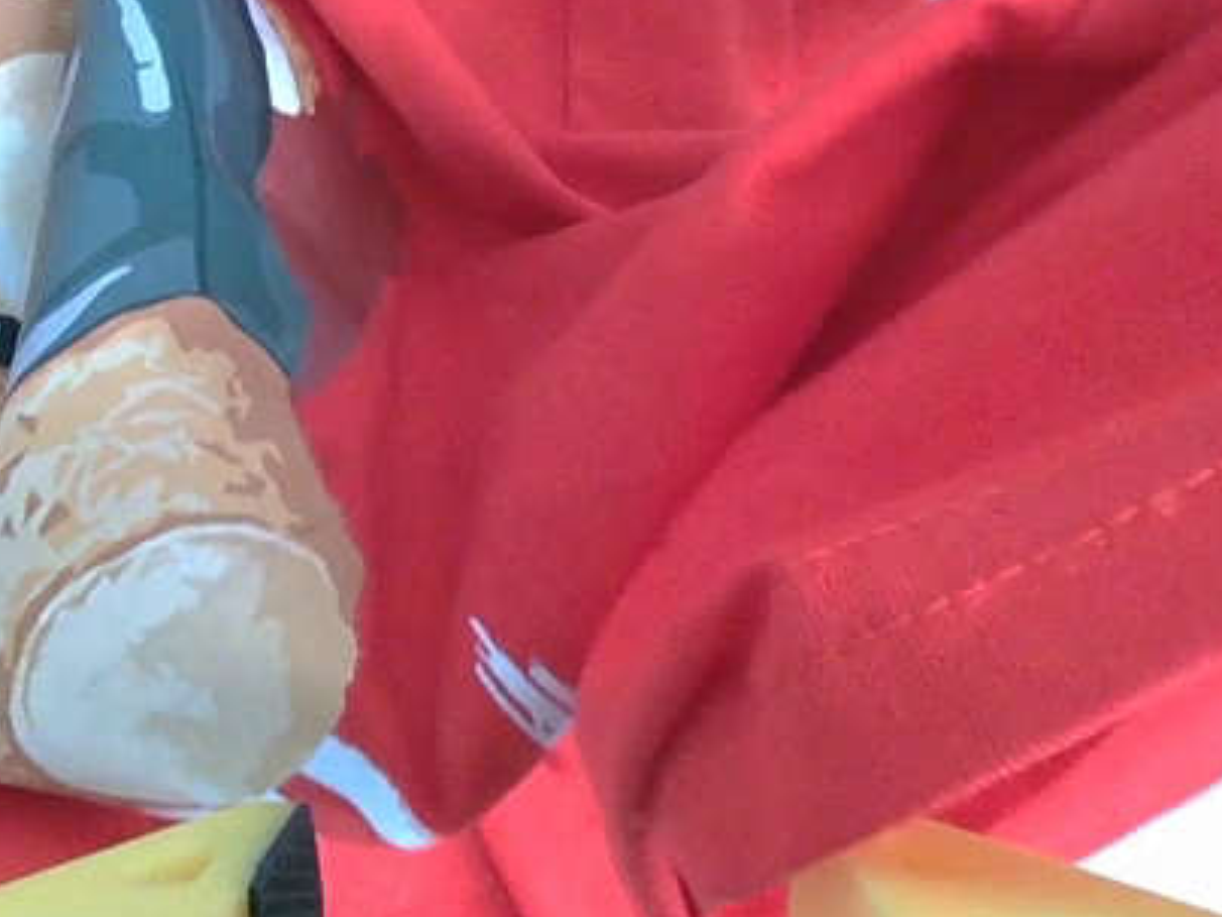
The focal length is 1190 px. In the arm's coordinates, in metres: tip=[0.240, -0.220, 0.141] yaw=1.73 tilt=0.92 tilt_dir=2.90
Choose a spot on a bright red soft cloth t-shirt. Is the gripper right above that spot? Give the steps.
Bright red soft cloth t-shirt: at (951, 407)
Where the gripper would land: (553, 861)
Gap right in the picture ≈ 0.020 m
Gap up in the picture ≈ 0.031 m
Picture right, in the arm's axes = (cos(yaw), sin(yaw)) = (cos(1.73), sin(1.73)) = (-0.159, 0.987)
Picture up, in the arm's axes = (-sin(yaw), cos(yaw)) = (-0.987, -0.159)
Move = gap right * picture right + gap up * picture up = 0.020 * (-0.159, 0.987) + 0.031 * (-0.987, -0.159) = (-0.034, 0.015) m
Goal = tip + move = (0.240, -0.220) + (-0.034, 0.015) = (0.206, -0.205) m
Length of the move = sqrt((-0.034)^2 + 0.015^2) = 0.037 m
Lined up (within 0.02 m)? 0.037 >= 0.02, so no
